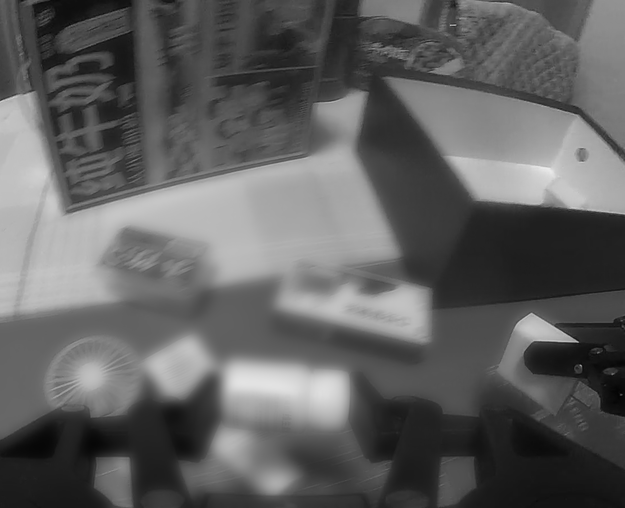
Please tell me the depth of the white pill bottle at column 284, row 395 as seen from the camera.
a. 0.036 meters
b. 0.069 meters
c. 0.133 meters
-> c
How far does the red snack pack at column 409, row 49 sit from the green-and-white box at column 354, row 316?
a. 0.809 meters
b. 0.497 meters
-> b
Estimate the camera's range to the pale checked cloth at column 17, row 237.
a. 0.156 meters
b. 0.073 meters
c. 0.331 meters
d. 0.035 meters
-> c
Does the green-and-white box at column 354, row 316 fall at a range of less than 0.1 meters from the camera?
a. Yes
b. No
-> b
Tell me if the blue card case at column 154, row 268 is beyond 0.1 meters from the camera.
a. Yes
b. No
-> a
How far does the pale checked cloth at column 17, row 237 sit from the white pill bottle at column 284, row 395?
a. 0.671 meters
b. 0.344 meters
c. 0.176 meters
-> b
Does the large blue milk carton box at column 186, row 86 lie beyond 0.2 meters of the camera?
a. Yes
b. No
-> a
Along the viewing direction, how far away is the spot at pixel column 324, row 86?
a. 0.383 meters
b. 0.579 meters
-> b
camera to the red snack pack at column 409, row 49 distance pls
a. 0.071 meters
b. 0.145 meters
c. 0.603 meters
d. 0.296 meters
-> c
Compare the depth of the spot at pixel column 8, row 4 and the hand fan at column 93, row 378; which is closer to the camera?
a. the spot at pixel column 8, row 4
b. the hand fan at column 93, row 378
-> b
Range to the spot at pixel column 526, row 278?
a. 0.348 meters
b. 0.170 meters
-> a
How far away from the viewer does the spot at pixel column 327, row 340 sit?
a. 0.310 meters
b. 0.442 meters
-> a
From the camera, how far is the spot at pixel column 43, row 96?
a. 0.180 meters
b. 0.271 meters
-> b
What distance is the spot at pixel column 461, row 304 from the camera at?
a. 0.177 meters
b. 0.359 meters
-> b
